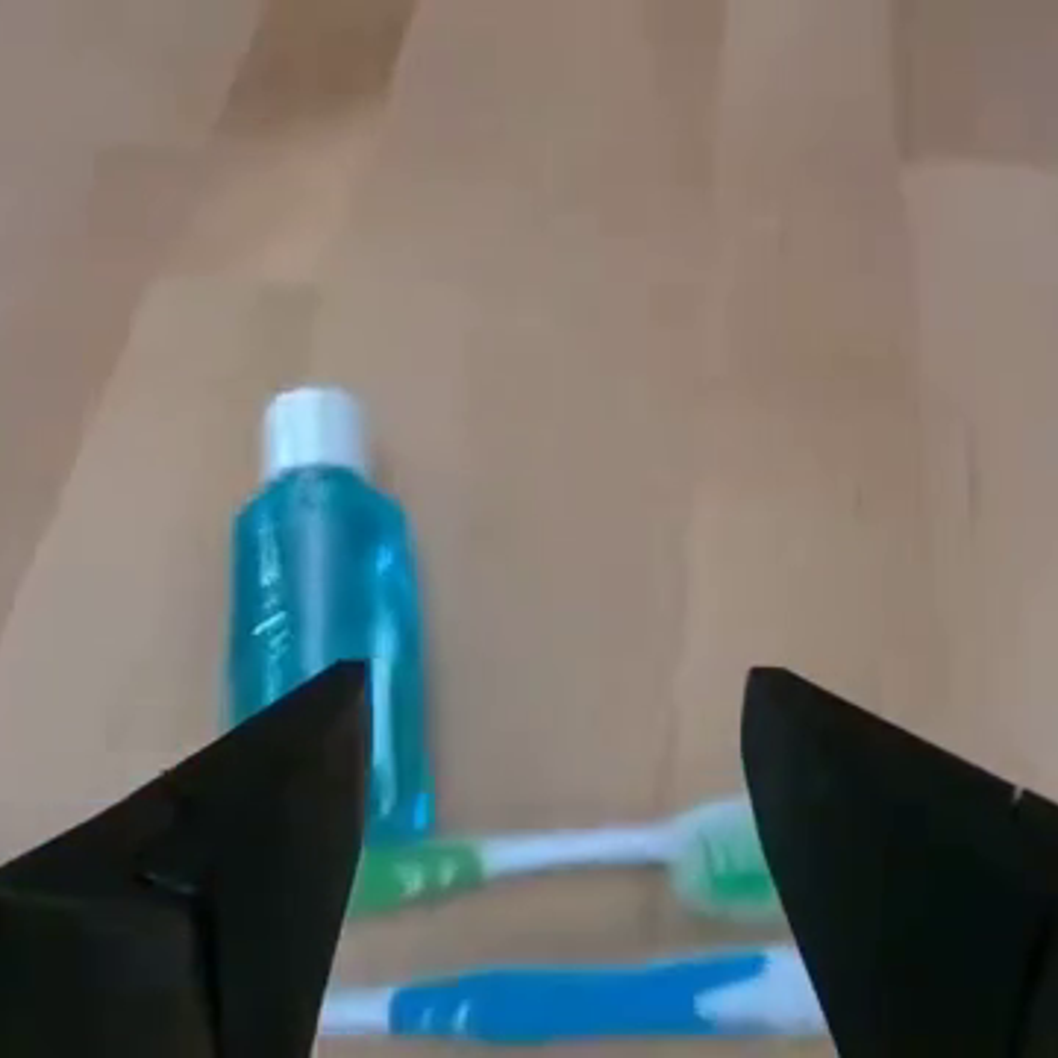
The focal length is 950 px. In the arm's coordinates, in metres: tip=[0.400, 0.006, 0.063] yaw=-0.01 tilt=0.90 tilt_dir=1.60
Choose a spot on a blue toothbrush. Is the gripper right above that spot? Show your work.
Blue toothbrush: at (577, 994)
Going straight down, the gripper lands at: (548, 850)
Error right in the image ≈ 0.003 m
Error up in the image ≈ -0.024 m
Image right, in the arm's axes = (cos(yaw), sin(yaw)) = (cos(-0.01), sin(-0.01)) = (1.000, -0.010)
Image up, in the arm's axes = (-sin(yaw), cos(yaw)) = (0.010, 1.000)
Move = error right * image right + error up * image up = 0.003 * (1.000, -0.010) + (-0.024) * (0.010, 1.000) = (0.003, -0.024) m
Target = tip + move = (0.400, 0.006) + (0.003, -0.024) = (0.403, -0.018) m
Distance to move = sqrt(0.003^2 + (-0.024)^2) = 0.024 m
Lined up (within 0.02 m)? 0.024 >= 0.02, so no
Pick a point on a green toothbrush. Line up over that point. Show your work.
Green toothbrush: at (533, 862)
Going straight down, the gripper lands at: (548, 850)
Error right in the image ≈ -0.003 m
Error up in the image ≈ -0.002 m
Image right, in the arm's axes = (cos(yaw), sin(yaw)) = (cos(-0.01), sin(-0.01)) = (1.000, -0.010)
Image up, in the arm's axes = (-sin(yaw), cos(yaw)) = (0.010, 1.000)
Move = error right * image right + error up * image up = -0.003 * (1.000, -0.010) + (-0.002) * (0.010, 1.000) = (-0.003, -0.002) m
Target = tip + move = (0.400, 0.006) + (-0.003, -0.002) = (0.397, 0.004) m
Distance to move = sqrt((-0.003)^2 + (-0.002)^2) = 0.004 m
Lined up before moving (within 0.02 m)? 0.004 < 0.02, so yes
